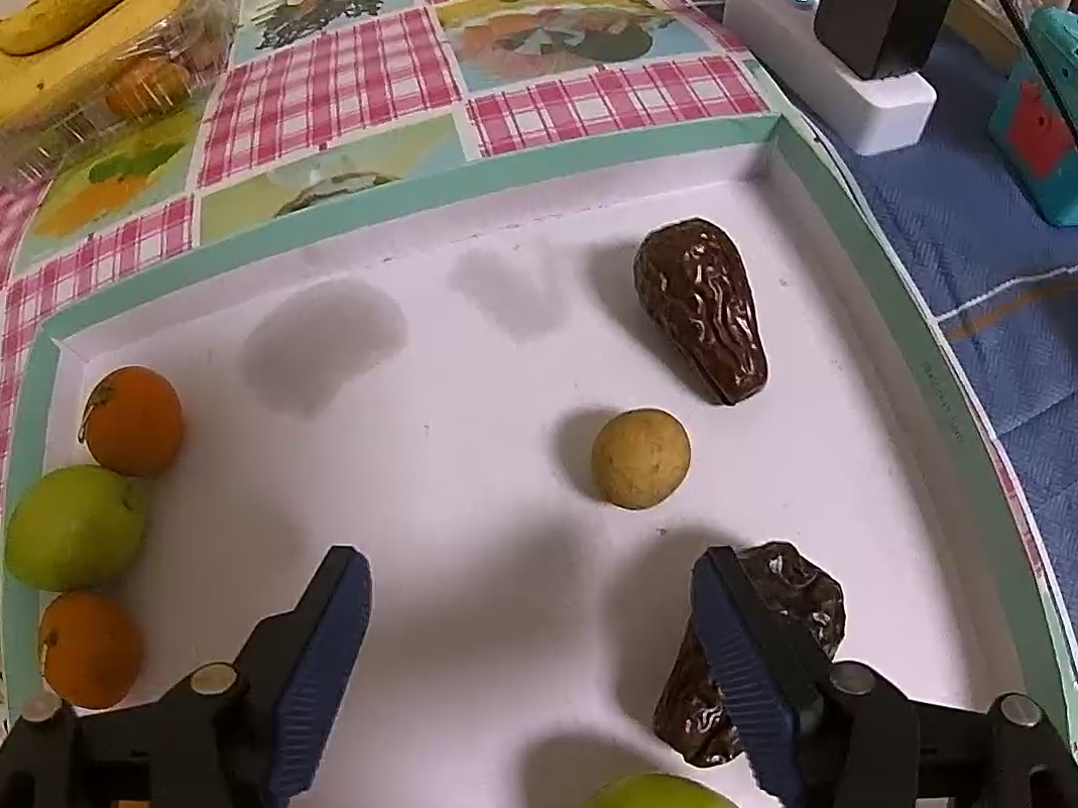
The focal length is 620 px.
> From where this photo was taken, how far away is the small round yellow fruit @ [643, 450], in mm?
153 mm
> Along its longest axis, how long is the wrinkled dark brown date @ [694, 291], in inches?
2 in
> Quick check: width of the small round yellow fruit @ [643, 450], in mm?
25 mm
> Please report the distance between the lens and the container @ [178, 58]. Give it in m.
0.27 m
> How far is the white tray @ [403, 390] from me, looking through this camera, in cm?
19 cm
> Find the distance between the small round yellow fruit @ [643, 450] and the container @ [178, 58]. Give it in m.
0.32 m
